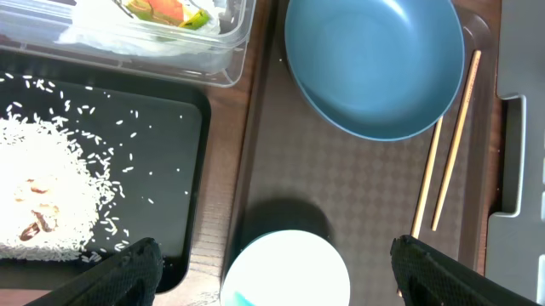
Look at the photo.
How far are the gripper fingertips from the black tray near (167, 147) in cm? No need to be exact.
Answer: 22 cm
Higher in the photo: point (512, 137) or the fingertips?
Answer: point (512, 137)
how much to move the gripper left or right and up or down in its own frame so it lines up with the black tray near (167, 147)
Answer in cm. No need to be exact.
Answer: left 11 cm; down 5 cm
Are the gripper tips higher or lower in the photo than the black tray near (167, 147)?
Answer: lower
